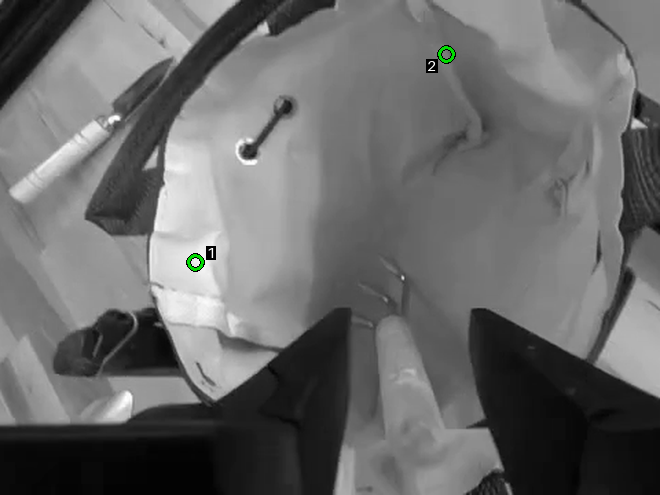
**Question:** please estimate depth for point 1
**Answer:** 173 mm.

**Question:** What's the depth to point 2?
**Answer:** 198 mm.

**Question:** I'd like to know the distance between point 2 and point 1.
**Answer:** 141 mm.

